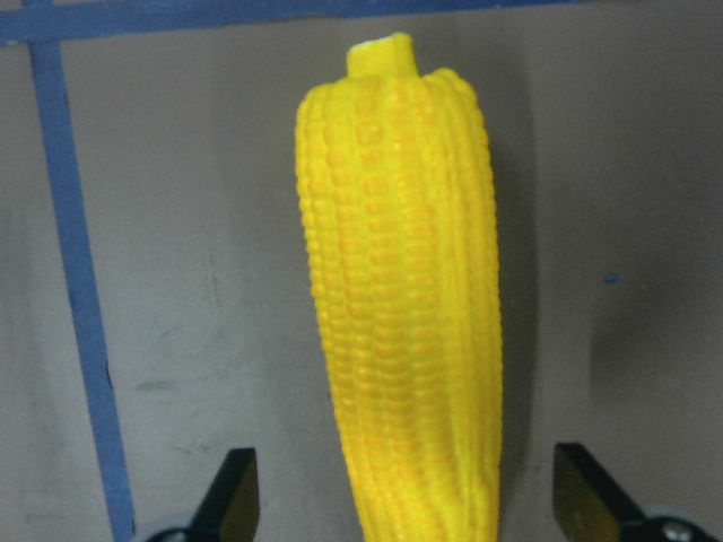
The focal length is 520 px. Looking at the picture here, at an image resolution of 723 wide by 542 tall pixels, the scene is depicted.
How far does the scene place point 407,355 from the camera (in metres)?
0.134

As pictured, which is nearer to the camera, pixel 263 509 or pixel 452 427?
pixel 452 427

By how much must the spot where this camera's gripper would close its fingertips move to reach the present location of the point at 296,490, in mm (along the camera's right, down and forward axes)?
(-36, 22, 31)

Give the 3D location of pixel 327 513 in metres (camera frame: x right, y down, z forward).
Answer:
(-0.013, 0.089, 0.193)

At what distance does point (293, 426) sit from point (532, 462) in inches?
3.38

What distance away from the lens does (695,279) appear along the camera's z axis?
170mm

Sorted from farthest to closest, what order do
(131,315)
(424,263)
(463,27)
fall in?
1. (131,315)
2. (463,27)
3. (424,263)

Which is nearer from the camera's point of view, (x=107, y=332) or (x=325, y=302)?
(x=325, y=302)

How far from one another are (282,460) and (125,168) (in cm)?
11.3

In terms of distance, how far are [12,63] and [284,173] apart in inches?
3.59

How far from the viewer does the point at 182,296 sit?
0.177 meters

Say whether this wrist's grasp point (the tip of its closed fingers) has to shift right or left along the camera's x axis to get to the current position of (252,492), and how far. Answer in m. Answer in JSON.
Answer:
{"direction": "left", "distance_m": 0.044}

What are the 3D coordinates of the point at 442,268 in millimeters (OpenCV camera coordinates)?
(20, -1, 130)

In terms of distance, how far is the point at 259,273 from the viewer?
0.573 ft

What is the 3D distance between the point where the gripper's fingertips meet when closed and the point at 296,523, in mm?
61

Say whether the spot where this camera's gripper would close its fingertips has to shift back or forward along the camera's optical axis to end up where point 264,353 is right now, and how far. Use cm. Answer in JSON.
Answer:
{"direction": "forward", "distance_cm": 2.0}

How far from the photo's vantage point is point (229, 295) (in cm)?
17.7

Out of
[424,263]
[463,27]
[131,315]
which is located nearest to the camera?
[424,263]

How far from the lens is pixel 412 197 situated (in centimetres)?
12.6

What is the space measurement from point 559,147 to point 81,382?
0.180m

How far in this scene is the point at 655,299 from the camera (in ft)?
0.564

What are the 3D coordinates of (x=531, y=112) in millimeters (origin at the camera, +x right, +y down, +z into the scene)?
(52, -49, 161)

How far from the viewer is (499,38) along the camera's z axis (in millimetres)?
157

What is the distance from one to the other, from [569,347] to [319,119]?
11.2cm

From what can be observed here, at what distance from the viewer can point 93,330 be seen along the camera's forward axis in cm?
18.1

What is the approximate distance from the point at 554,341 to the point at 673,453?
0.061m

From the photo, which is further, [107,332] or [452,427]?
[107,332]
